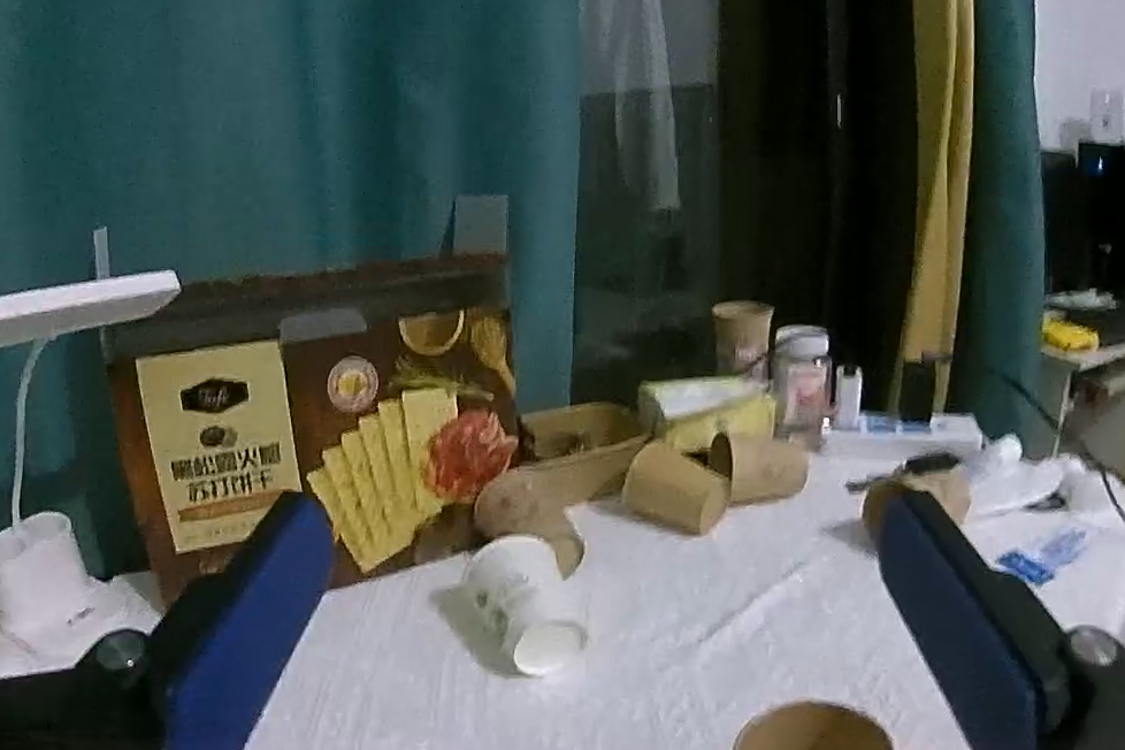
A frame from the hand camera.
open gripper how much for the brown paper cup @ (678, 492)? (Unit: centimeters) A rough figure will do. about 6 centimeters
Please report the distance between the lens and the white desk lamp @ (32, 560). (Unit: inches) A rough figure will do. about 15 inches
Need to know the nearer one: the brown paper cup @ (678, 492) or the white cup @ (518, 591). the white cup
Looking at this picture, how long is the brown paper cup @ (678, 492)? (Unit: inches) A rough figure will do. about 4 inches
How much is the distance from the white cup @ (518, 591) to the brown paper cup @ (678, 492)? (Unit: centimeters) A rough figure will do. about 21 centimeters
